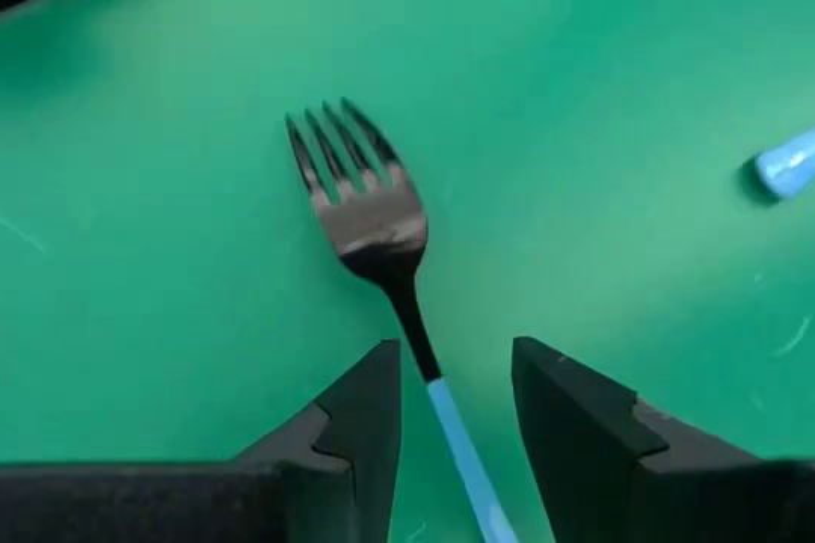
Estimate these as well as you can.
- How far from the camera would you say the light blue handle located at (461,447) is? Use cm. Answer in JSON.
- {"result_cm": 13.1}
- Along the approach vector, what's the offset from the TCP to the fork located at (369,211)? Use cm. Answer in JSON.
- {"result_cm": 3.4}
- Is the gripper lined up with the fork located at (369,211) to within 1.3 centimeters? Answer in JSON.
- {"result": false}
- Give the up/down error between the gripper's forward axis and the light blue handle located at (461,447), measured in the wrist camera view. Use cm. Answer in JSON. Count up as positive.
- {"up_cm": -3.4}
